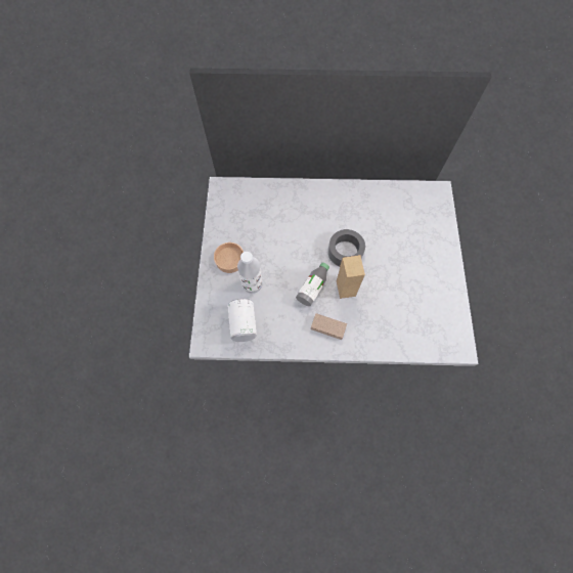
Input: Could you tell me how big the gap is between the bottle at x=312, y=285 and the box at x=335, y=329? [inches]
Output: 1
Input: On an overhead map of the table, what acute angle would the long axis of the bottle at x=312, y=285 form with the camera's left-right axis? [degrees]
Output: 59
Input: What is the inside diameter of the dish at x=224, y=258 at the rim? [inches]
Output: 3
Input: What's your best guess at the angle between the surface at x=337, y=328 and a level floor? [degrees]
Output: 1
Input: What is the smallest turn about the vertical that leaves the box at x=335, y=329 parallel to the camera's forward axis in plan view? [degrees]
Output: 70
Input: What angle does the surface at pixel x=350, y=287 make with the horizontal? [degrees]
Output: 90
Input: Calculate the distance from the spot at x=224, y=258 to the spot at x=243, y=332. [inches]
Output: 11
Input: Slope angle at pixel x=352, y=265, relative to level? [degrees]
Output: 0
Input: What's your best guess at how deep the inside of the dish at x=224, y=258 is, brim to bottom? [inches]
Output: 1
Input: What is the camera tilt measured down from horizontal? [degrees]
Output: 68
